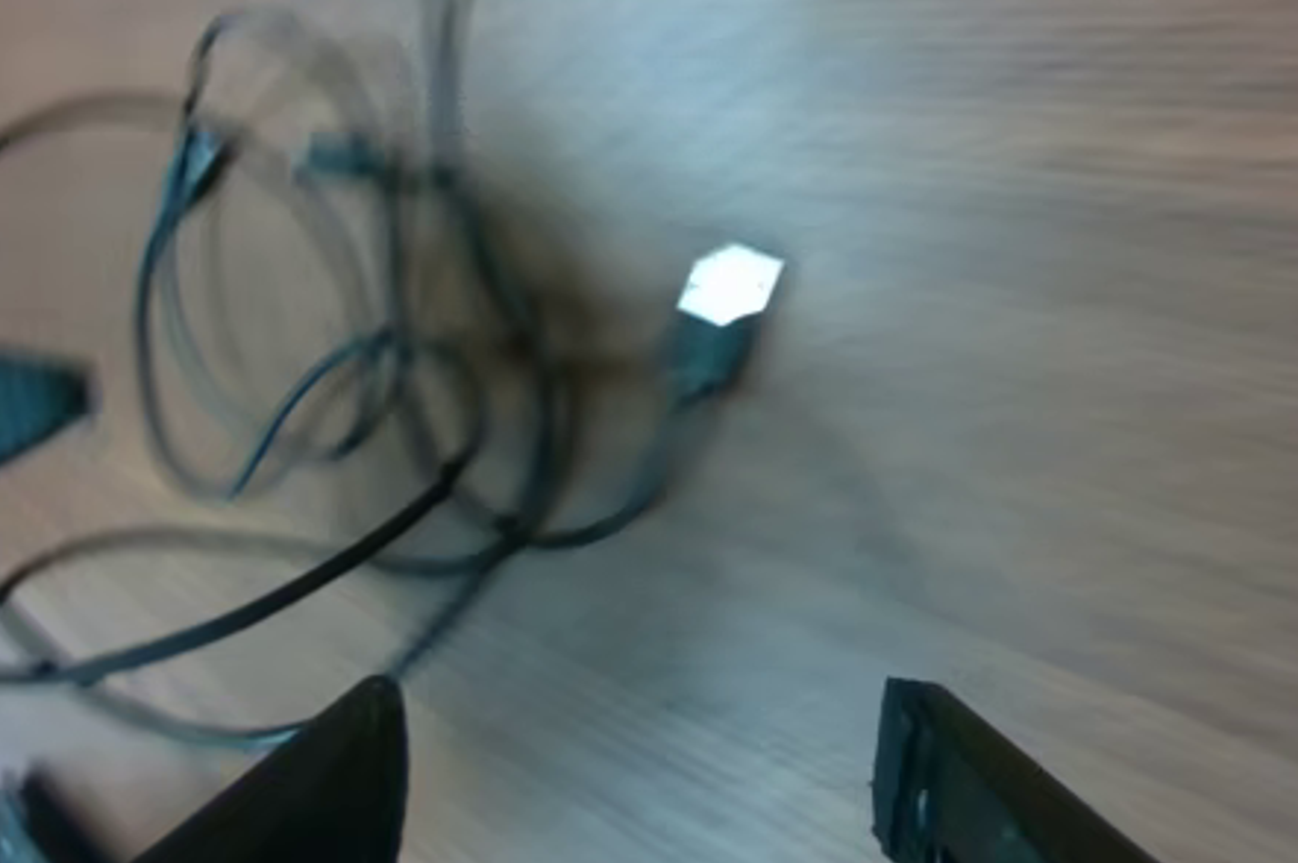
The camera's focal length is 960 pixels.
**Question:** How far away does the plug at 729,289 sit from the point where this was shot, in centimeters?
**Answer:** around 21 cm

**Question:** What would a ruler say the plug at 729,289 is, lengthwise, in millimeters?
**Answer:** around 37 mm

